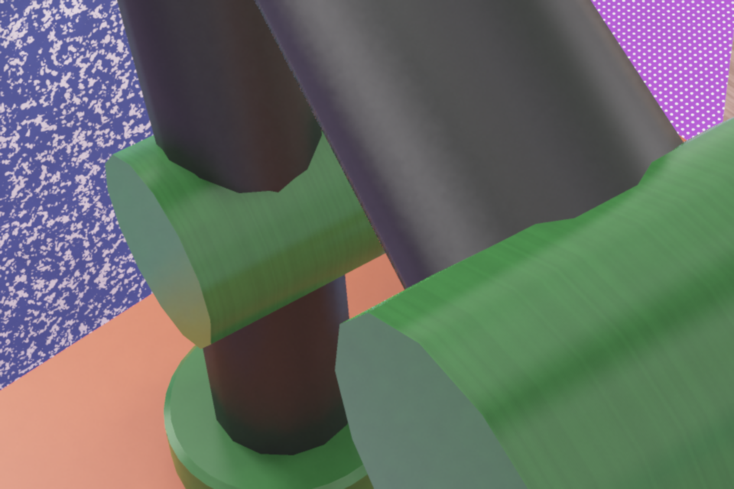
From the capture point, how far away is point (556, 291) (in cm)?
39.4

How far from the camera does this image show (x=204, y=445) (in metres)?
0.99

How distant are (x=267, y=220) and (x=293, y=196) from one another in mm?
17

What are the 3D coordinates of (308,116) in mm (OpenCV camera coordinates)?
(-26, -58, 843)

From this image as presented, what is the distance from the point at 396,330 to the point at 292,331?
1.701 feet

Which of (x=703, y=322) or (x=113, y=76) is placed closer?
(x=703, y=322)

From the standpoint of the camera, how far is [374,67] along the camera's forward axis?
0.46m

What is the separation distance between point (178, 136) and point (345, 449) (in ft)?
0.76

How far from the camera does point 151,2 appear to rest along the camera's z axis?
2.566 ft

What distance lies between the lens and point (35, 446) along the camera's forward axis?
1039mm

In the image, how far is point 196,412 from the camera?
1.00 m

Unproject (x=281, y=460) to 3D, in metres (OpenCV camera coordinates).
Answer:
(-0.045, 0.113, 0.981)

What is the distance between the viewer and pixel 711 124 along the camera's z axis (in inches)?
86.49

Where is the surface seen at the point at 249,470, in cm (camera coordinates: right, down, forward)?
(-6.1, 11.8, 97.8)

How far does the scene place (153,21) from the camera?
2.589 feet

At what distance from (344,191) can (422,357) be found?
0.47m

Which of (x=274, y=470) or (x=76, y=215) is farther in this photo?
(x=76, y=215)

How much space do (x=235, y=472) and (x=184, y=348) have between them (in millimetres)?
124

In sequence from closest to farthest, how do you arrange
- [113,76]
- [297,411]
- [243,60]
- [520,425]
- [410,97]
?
1. [520,425]
2. [410,97]
3. [243,60]
4. [297,411]
5. [113,76]

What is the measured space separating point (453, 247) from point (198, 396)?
0.60 m

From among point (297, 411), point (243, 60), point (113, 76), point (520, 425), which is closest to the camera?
point (520, 425)

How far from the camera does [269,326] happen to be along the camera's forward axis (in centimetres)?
90.4

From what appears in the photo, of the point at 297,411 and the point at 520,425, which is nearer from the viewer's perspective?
the point at 520,425
